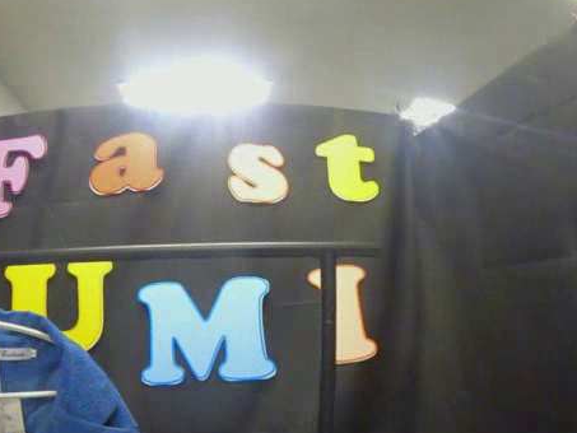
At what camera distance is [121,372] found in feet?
2.924

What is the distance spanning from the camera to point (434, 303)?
103.1cm

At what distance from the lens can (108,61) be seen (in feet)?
8.566

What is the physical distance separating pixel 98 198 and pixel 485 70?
2972 mm

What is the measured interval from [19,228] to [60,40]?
2.054 m

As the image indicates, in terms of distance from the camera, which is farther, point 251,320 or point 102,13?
point 102,13

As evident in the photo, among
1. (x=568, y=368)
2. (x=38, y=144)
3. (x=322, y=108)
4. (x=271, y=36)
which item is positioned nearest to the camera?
(x=568, y=368)

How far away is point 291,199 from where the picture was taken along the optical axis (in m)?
1.220

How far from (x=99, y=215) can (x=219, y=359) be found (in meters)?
0.575

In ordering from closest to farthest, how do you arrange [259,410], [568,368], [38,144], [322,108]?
[568,368], [259,410], [38,144], [322,108]

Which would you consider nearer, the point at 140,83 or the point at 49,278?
the point at 49,278

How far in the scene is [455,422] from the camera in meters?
0.801

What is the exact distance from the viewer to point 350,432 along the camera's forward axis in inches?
36.82

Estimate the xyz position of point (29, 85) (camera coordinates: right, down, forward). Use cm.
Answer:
(-193.6, -132.3, 263.6)

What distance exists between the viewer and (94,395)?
38.3 cm

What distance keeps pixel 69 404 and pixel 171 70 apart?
297.2 cm

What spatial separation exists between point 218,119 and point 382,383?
105.2cm

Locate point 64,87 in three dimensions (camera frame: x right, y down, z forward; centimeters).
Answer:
(-168.3, -128.2, 277.0)

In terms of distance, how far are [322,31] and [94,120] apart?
1880 mm

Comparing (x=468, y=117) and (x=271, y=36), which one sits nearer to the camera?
(x=468, y=117)

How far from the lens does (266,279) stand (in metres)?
1.078

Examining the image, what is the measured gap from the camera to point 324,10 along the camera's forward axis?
2.309 metres

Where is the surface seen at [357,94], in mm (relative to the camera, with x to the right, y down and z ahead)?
(583, -1169, 3253)
